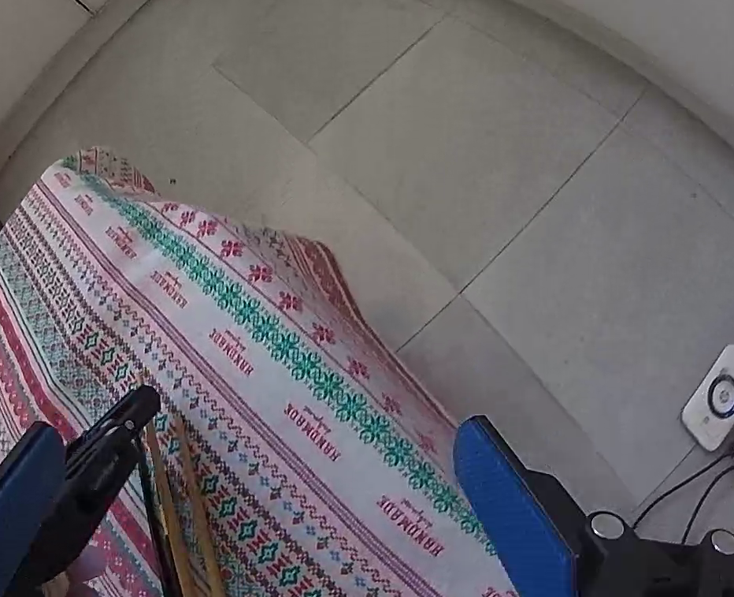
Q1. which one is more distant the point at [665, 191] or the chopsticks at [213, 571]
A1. point at [665, 191]

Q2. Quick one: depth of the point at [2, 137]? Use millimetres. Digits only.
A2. 858

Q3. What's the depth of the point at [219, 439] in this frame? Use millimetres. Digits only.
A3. 263

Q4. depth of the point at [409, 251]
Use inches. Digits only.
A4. 21.5

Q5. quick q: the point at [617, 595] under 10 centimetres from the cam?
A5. Yes.

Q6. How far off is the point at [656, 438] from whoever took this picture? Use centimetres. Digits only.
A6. 40.9

